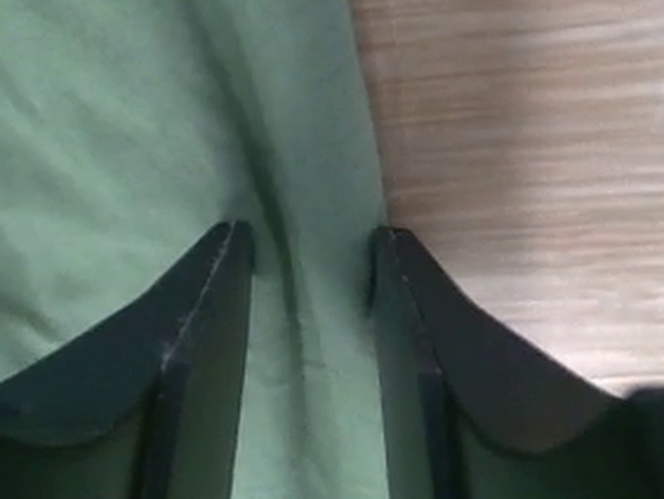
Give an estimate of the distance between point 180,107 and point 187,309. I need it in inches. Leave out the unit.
1.9
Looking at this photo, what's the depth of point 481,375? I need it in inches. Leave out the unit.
3.4
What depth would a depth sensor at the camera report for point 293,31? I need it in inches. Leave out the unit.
5.2
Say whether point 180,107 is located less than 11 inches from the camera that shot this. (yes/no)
Yes.
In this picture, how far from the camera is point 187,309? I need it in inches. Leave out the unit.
4.1
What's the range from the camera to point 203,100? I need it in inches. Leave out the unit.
5.6
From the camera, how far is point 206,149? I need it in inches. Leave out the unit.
5.8
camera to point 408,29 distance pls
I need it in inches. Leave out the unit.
5.2
